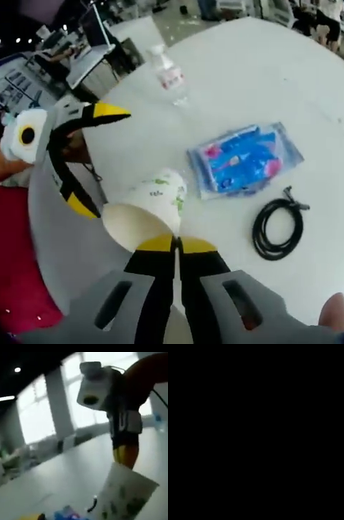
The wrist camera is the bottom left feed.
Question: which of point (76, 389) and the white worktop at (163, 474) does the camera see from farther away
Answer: Point (76, 389)

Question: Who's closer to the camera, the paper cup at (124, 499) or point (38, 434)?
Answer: The paper cup at (124, 499)

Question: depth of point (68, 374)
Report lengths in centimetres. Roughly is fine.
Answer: About 296 centimetres

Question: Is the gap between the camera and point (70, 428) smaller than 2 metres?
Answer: No

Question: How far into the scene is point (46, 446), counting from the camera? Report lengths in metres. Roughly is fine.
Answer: About 2.68 metres

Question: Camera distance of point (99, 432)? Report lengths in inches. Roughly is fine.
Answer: About 109 inches

